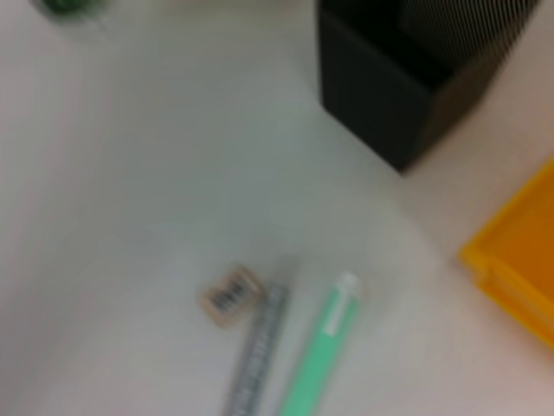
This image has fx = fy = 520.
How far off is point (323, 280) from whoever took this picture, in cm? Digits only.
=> 29.8
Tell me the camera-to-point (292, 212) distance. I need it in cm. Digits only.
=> 31.1
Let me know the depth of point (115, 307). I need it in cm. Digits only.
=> 30.6
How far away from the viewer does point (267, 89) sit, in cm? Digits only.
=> 33.6
